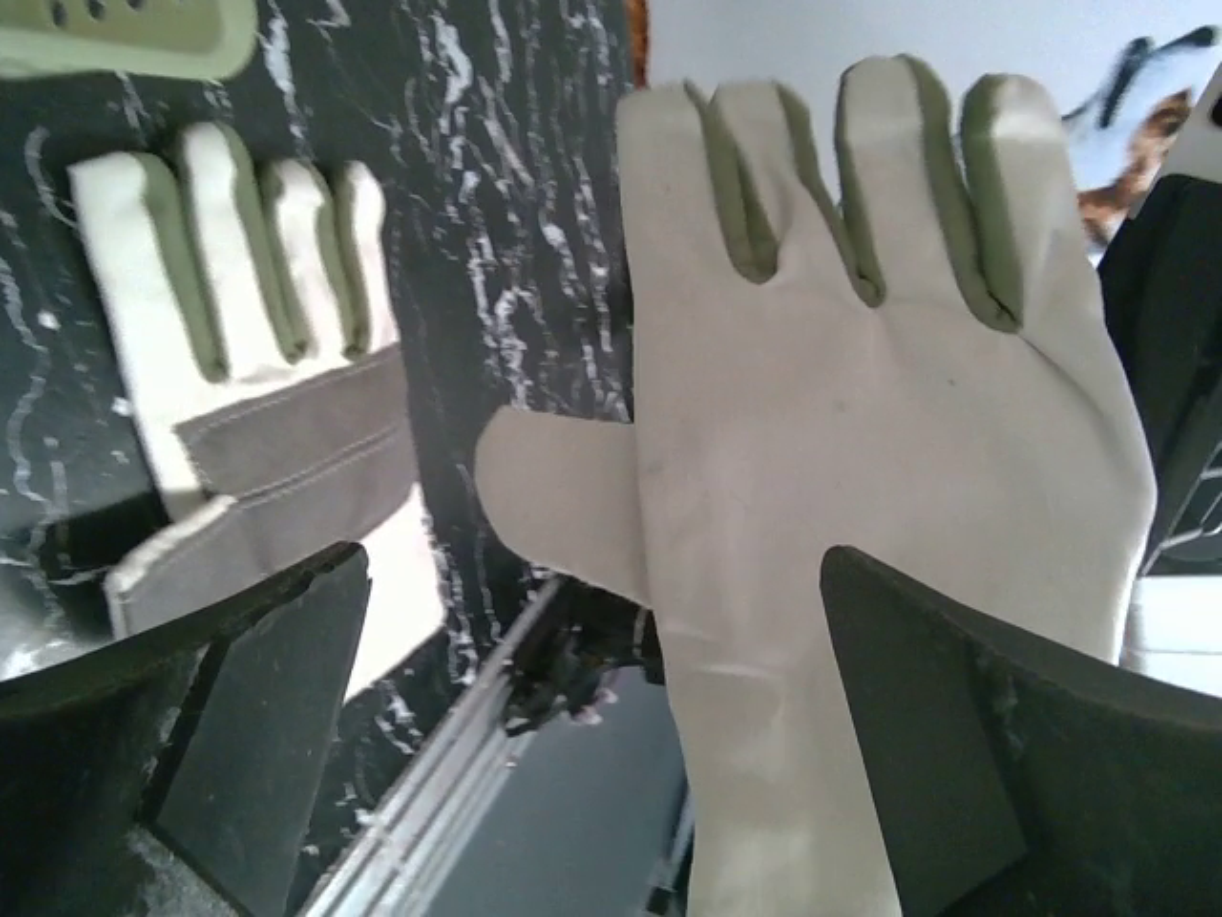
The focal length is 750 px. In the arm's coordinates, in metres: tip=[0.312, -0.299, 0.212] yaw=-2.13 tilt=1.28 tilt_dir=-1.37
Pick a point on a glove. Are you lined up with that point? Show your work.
Glove: at (948, 430)
Where the gripper would land, going straight down: (1, 488)
Error right in the picture: about 0.077 m
Error up in the picture: about 0.021 m
Picture right, in the arm's axes = (cos(yaw), sin(yaw)) = (cos(-2.13), sin(-2.13)) = (-0.531, -0.848)
Picture up, in the arm's axes = (-sin(yaw), cos(yaw)) = (0.848, -0.531)
Move = error right * picture right + error up * picture up = 0.077 * (-0.531, -0.848) + 0.021 * (0.848, -0.531) = (-0.023, -0.076) m
New position = tip + move = (0.312, -0.299) + (-0.023, -0.076) = (0.289, -0.375) m
Length of the move = sqrt((-0.023)^2 + (-0.076)^2) = 0.079 m
Lined up (within 0.02 m)? 0.079 >= 0.02, so no
